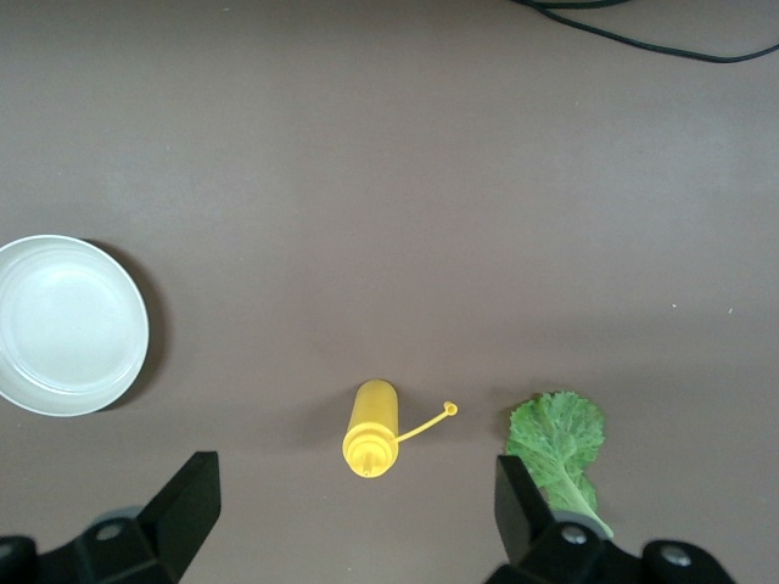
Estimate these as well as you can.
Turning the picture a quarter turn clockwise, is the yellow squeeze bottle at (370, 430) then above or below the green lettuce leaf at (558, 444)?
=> above
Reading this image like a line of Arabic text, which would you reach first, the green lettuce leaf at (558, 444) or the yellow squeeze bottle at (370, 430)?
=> the green lettuce leaf
